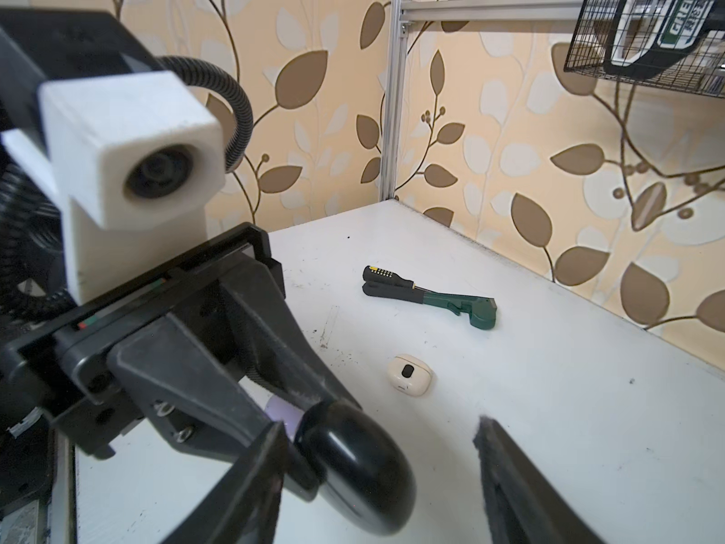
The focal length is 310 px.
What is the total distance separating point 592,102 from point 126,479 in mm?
765

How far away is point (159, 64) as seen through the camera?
82 millimetres

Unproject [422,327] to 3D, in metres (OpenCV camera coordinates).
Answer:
(0.097, 0.080, 0.474)

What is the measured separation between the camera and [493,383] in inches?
15.54

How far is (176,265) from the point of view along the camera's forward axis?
0.459ft

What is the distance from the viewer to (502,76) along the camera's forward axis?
0.575m

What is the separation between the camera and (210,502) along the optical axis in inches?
2.58

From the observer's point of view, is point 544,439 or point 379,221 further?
point 379,221

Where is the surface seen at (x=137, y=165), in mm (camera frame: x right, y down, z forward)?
(-56, -25, 79)

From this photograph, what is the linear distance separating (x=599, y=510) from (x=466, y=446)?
128mm

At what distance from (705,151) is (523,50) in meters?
0.321

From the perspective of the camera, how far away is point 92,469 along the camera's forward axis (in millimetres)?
313

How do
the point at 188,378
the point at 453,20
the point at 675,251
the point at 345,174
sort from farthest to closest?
the point at 345,174, the point at 453,20, the point at 675,251, the point at 188,378

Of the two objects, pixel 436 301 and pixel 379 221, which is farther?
pixel 379 221

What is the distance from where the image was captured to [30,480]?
0.295 meters

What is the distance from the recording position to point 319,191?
80.6 cm

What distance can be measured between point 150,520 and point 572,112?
745 mm
